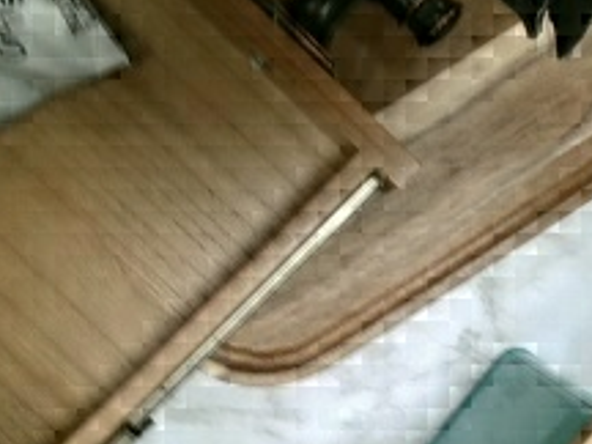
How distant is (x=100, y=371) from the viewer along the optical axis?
391 mm

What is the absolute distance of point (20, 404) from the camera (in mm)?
393

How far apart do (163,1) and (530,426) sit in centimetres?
23.9

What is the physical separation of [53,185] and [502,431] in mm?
221

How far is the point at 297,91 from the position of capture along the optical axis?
300 mm

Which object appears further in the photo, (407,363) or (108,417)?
(407,363)

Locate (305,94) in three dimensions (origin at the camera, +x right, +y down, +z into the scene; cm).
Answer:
(0.3, -4.5, 29.9)

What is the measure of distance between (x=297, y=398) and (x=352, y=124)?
0.569 feet

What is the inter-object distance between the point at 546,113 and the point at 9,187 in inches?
9.72

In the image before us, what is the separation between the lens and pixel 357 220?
39.6 centimetres

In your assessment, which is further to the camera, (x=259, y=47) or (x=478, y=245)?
(x=478, y=245)

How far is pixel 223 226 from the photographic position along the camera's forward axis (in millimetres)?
385

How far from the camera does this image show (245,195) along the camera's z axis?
38.4 centimetres

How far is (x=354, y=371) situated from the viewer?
41.8 cm

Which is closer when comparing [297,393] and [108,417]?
[108,417]

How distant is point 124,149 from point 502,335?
0.660 feet

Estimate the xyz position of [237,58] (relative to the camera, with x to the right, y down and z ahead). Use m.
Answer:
(-0.026, -0.073, 0.383)

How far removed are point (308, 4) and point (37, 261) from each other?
0.171m

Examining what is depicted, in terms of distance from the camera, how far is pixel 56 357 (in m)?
0.391

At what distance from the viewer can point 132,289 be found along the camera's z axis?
1.271 ft

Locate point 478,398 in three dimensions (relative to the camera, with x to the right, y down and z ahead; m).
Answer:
(0.087, 0.085, 0.402)
